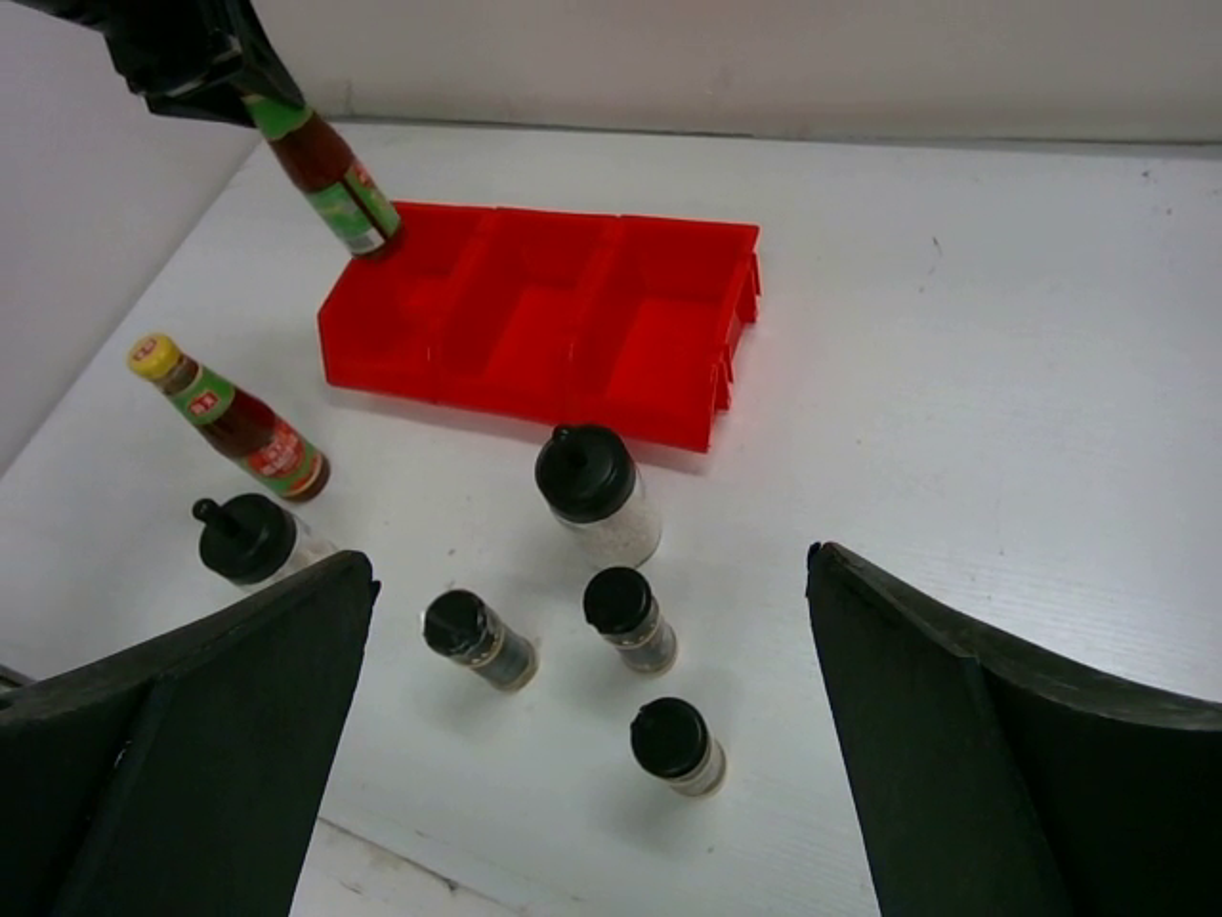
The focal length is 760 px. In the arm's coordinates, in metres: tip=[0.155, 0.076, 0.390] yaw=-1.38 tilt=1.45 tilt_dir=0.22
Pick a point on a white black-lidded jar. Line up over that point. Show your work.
White black-lidded jar: pixel (587, 476)
Where the gripper would land: (755, 816)
Error right in the image ≈ -0.074 m
Error up in the image ≈ 0.182 m
Image right, in the arm's axes = (cos(yaw), sin(yaw)) = (cos(-1.38), sin(-1.38)) = (0.190, -0.982)
Image up, in the arm's axes = (-sin(yaw), cos(yaw)) = (0.982, 0.190)
Move = error right × image right + error up × image up = -0.074 × (0.190, -0.982) + 0.182 × (0.982, 0.190) = (0.165, 0.107) m
Goal = tip + move = (0.155, 0.076) + (0.165, 0.107) = (0.320, 0.183) m
Length of the move = √(0.165² + 0.107²) = 0.197 m
Lined up before the move (within 0.02 m)? 0.197 ≥ 0.02, so no
